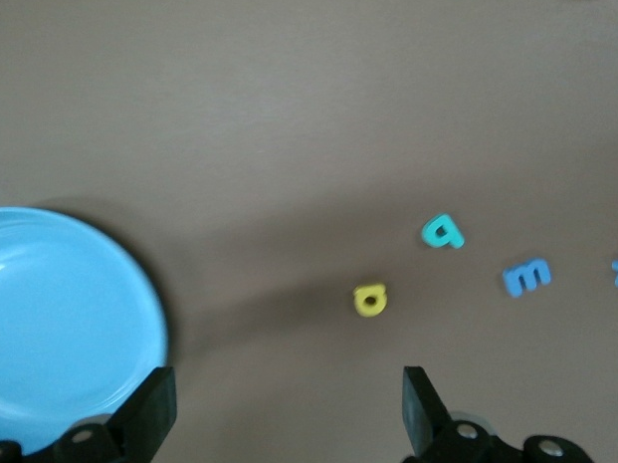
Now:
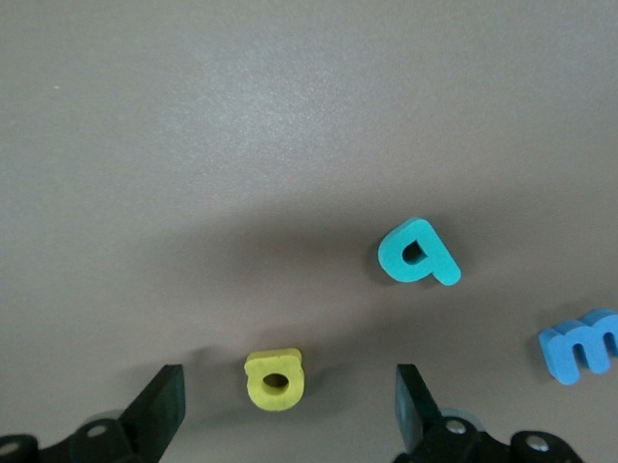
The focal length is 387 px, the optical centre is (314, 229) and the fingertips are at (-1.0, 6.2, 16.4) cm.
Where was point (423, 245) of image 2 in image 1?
[445, 227]
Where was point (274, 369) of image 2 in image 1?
[370, 294]
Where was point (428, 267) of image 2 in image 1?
[447, 238]
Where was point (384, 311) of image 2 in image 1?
[426, 263]
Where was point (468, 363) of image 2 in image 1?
[467, 289]
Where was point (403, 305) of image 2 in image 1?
[435, 259]
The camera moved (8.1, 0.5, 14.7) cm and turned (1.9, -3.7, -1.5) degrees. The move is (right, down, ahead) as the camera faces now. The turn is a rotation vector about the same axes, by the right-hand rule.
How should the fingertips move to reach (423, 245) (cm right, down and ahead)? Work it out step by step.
In image 1: (445, 227)
Lens distortion: small
Without the rotation = (445, 227) rotated by (-1.9, 3.7, 1.5) degrees = (473, 244)
Parallax in x = 473 - 423 = 50 px
Pixels from centre = 473 - 314 = 159 px
Depth = (focal length × move right - pixels from centre × move ahead) / parallax = (387 × 8.1 - 159 × 14.7) / 50 = (3134.7 - 2337.3) / 50 = 797.4 / 50 = 15.9 cm
Right of the camera = (x - centre x) × depth / focal length = (423 - 314) × 15.9 / 387 = 4.5 cm
Down from the camera = (y - centre y) × depth / focal length = (245 - 229) × 15.9 / 387 = 0.7 cm
Offset = (right, down, depth) - fingertips = (4.5, 0.7, 15.9) - (-1.0, 6.2, 16.4) = (5.5, -5.5, -0.5) cm
Would closing now pinch that exact spot? no
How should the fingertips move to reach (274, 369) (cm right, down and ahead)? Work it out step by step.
In image 1: (370, 294)
Lens distortion: small
Without the rotation = (370, 294) rotated by (-1.9, 3.7, 1.5) degrees = (394, 310)
Parallax in x = 394 - 274 = 120 px
Pixels from centre = 394 - 314 = 80 px
Depth = (focal length × move right - pixels from centre × move ahead) / parallax = (387 × 8.1 - 80 × 14.7) / 120 = (3134.7 - 1176) / 120 = 1958.7 / 120 = 16.3 cm
Right of the camera = (x - centre x) × depth / focal length = (274 - 314) × 16.3 / 387 = -1.7 cm
Down from the camera = (y - centre y) × depth / focal length = (369 - 229) × 16.3 / 387 = 5.9 cm
Offset = (right, down, depth) - fingertips = (-1.7, 5.9, 16.3) - (-1.0, 6.2, 16.4) = (-0.7, -0.3, -0.1) cm
Would closing now pinch that exact spot? yes
